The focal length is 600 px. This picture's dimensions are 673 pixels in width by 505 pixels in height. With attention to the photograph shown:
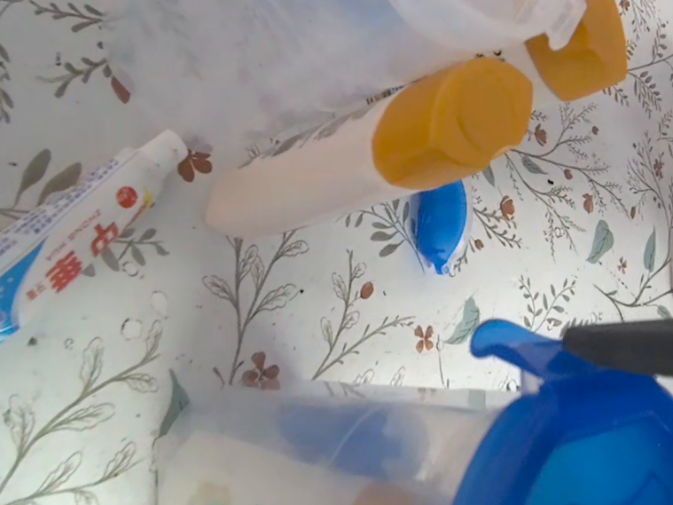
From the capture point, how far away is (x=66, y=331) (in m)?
0.194

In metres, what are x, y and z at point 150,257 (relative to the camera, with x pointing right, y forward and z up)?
(-0.062, 0.208, -0.001)

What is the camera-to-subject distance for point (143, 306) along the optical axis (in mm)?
206

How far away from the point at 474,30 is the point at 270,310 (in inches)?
5.50

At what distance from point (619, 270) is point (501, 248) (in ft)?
0.340

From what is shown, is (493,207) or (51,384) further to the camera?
(493,207)

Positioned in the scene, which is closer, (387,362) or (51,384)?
(51,384)

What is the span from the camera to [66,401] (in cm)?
19.3

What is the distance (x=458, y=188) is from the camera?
0.275 meters

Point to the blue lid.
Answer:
(552,475)

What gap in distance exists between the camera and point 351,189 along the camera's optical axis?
155mm

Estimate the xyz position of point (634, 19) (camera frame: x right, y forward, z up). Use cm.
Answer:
(20.2, 38.0, 14.8)

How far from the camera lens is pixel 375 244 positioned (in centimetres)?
25.5

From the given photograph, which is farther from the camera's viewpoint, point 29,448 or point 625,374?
point 29,448

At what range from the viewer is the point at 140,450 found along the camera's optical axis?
20.4cm

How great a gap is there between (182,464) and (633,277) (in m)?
0.288

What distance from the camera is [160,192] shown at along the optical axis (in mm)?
210
